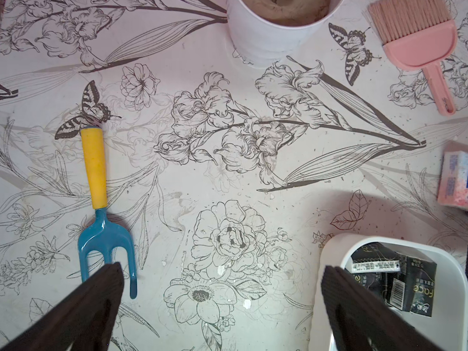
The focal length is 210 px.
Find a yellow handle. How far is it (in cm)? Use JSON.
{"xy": [92, 137], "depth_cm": 28.4}
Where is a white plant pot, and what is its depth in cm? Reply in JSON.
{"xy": [264, 40], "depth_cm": 23.8}
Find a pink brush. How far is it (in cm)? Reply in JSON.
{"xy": [415, 25], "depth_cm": 34.0}
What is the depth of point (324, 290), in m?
0.099
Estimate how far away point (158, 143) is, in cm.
31.0
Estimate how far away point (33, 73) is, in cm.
30.7
